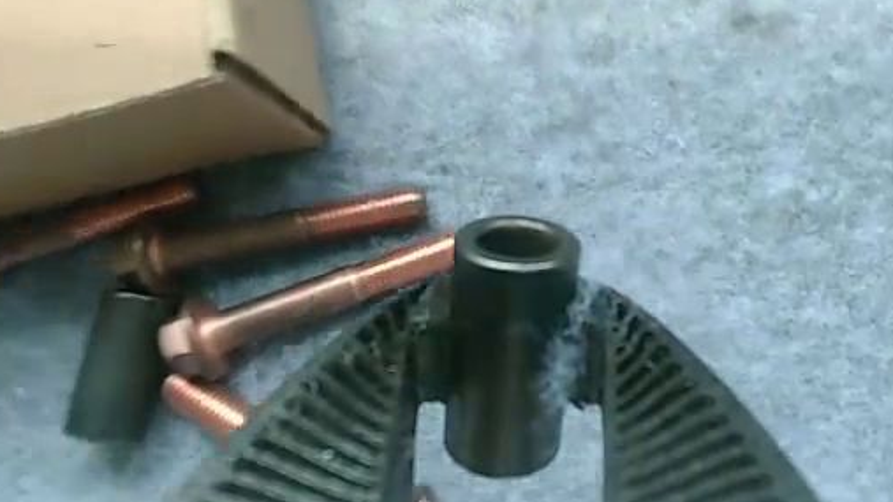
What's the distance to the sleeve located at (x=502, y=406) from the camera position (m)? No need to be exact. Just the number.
0.11
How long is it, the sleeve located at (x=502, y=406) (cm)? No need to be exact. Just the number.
4
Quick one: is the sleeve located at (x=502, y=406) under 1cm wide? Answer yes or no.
no
